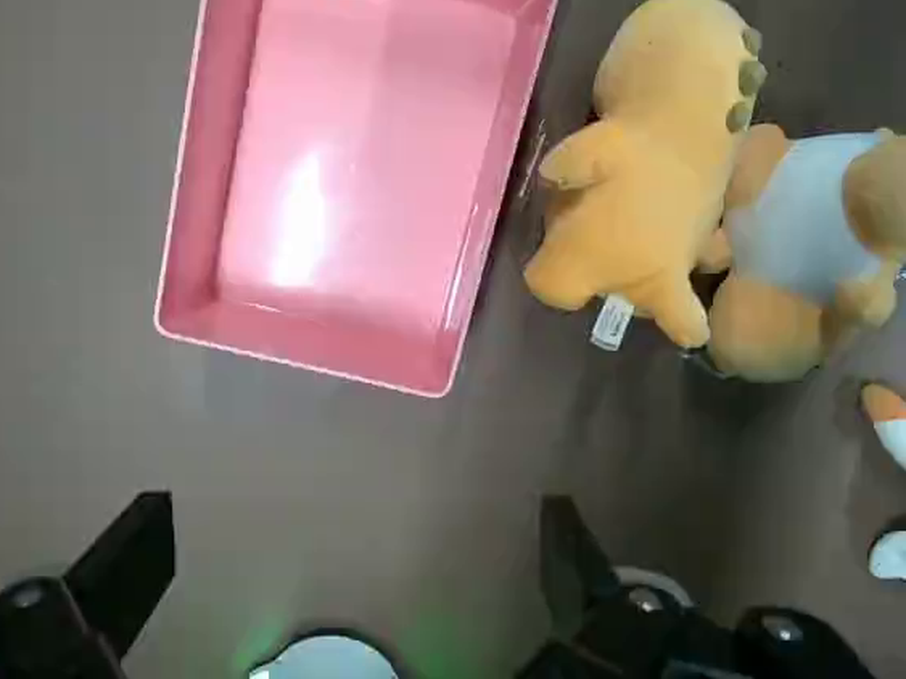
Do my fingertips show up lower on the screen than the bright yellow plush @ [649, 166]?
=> yes
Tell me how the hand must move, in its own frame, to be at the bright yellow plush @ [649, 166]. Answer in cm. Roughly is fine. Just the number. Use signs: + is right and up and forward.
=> 19, 11, 31
